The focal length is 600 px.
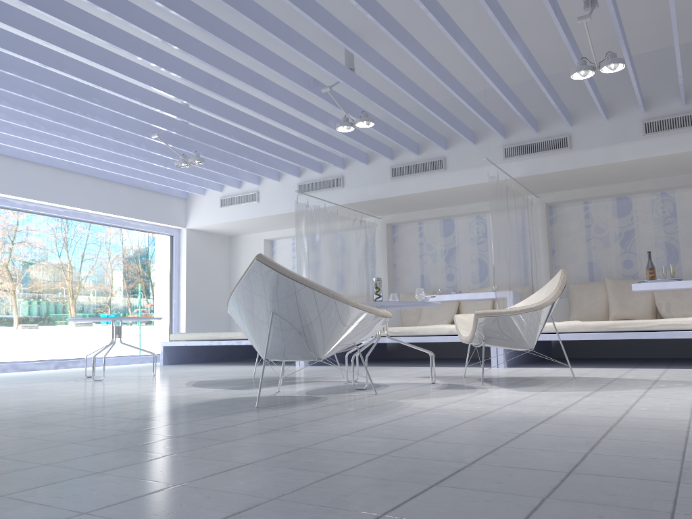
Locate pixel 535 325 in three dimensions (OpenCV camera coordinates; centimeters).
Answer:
(121, 42, 383)

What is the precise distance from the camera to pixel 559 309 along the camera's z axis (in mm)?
7171

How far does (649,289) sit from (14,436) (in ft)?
17.4

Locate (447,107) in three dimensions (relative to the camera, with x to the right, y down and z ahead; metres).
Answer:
(1.19, -1.80, 7.09)

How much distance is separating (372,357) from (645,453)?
20.8 feet

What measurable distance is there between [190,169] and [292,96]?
106 inches

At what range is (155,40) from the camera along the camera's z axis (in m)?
5.53

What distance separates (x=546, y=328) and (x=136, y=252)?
7.55m

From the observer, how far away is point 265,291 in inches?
120

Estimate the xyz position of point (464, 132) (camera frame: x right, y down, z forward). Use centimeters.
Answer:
(130, -139, 657)

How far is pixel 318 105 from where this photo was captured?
721 cm

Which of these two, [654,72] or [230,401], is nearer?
[230,401]

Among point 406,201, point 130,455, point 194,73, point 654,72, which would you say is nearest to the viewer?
point 130,455

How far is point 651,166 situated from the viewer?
20.5 feet

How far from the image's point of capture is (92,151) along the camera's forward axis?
696 cm

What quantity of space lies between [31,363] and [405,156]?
5.06 m

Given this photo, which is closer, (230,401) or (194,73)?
(230,401)

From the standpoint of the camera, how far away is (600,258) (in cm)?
718

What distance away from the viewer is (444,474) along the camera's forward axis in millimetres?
1443

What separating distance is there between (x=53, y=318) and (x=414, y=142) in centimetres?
603

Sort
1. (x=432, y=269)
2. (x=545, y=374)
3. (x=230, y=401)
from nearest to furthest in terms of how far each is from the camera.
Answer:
(x=230, y=401)
(x=545, y=374)
(x=432, y=269)

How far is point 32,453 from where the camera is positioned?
1.85 meters

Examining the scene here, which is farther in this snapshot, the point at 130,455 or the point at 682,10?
the point at 682,10
